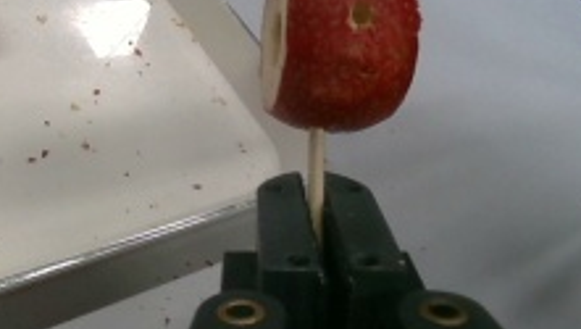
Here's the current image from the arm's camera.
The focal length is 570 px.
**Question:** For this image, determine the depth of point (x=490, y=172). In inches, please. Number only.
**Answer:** 9.5

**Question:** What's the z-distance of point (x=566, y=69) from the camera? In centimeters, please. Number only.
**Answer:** 33.7

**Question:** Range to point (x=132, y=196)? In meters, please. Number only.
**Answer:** 0.160

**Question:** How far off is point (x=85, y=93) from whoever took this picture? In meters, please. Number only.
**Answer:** 0.178

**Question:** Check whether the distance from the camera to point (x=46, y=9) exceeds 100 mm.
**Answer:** yes

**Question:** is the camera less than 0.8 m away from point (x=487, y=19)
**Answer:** yes

